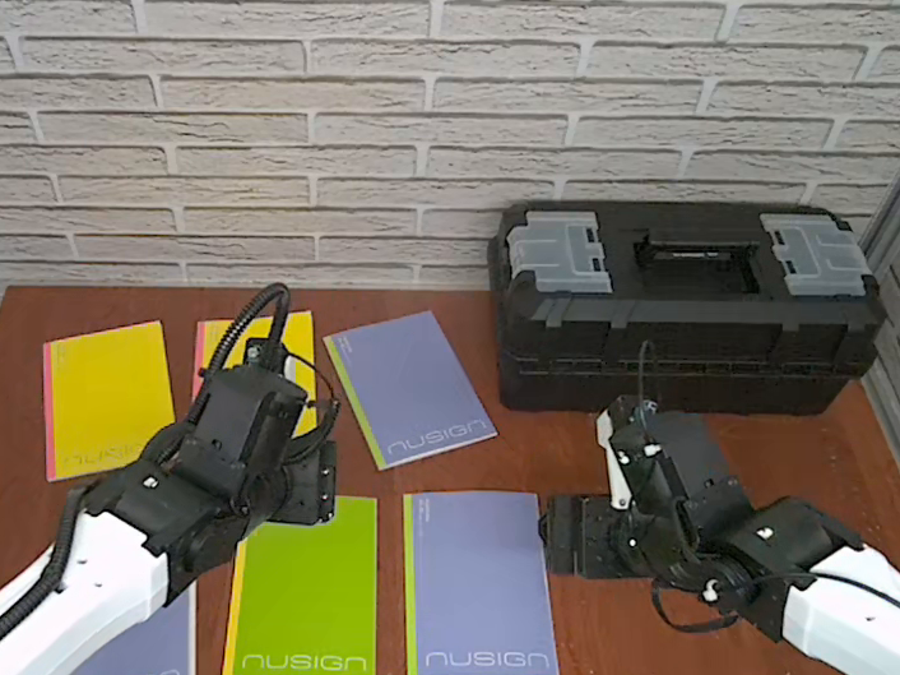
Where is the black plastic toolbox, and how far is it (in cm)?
(732, 308), 98.1 cm
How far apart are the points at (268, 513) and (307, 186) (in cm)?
58.2
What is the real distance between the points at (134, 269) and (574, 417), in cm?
61.3
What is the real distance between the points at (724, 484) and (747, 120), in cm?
61.4
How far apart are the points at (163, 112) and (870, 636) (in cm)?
88.2
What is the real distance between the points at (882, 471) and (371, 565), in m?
0.60
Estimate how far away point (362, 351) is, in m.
1.16
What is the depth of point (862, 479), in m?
1.06
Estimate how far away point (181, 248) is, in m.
1.22
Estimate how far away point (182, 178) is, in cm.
114.8
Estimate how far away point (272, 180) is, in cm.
114.7
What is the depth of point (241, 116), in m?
1.08
